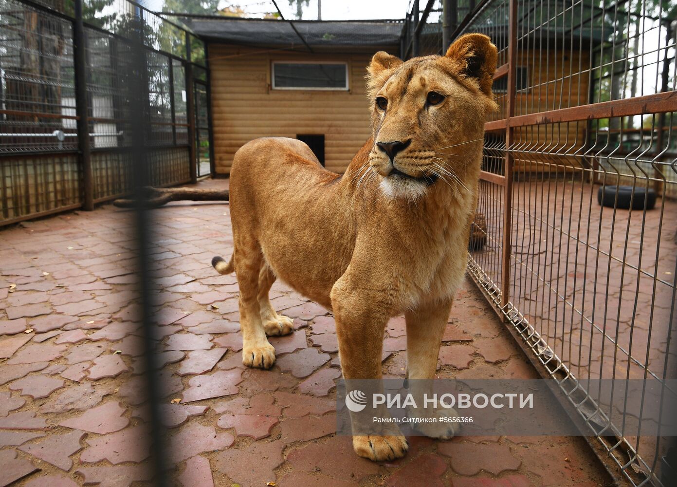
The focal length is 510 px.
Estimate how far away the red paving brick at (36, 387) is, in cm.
318.2
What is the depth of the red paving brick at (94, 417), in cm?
282.0
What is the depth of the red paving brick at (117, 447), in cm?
257.4
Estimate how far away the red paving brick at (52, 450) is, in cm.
256.6
